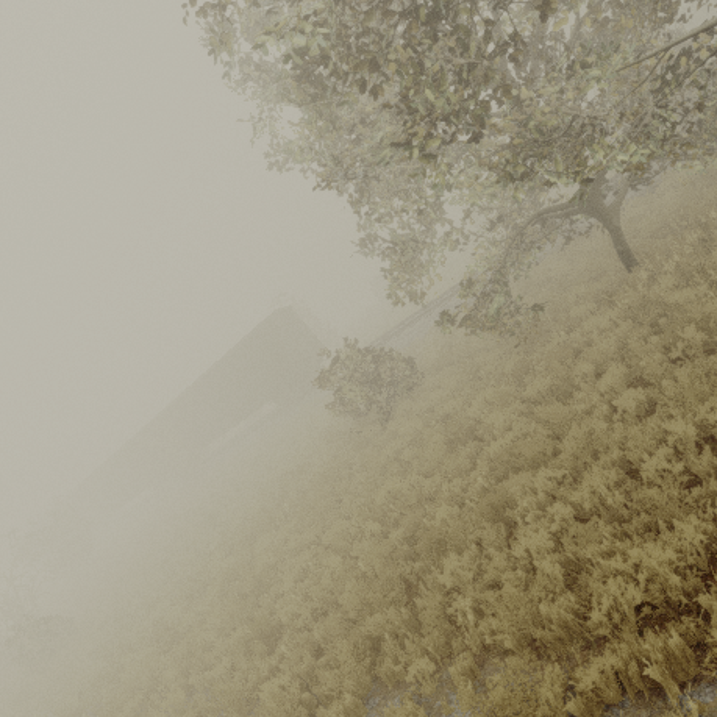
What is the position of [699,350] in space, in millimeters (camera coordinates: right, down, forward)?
(5049, -103, 7151)

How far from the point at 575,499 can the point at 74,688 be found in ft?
54.1

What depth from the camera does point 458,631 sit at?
248 inches

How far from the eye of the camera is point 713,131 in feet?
26.4

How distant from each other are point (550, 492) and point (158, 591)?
51.3 feet

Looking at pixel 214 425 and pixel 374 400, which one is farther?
pixel 214 425

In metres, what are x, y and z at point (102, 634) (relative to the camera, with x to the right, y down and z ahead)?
(-8.38, 9.14, 16.57)

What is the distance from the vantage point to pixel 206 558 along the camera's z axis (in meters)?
15.7

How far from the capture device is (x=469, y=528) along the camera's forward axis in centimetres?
708

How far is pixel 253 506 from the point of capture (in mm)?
16504

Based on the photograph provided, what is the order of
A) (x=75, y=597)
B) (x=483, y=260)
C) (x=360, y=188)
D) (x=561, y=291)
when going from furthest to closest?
1. (x=75, y=597)
2. (x=561, y=291)
3. (x=483, y=260)
4. (x=360, y=188)

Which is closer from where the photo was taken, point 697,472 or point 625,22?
point 697,472

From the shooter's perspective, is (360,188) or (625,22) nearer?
(625,22)

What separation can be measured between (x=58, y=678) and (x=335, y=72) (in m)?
20.3

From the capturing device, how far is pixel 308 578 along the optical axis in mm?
9955

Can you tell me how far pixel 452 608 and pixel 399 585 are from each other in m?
1.53

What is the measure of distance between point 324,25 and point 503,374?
27.2 ft

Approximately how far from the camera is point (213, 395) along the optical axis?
1268 inches

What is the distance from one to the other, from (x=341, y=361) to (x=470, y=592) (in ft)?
30.1

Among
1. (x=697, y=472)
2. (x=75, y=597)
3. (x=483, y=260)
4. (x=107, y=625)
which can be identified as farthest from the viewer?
(x=75, y=597)

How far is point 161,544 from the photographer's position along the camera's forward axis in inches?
972

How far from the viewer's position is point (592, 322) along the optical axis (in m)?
10.7
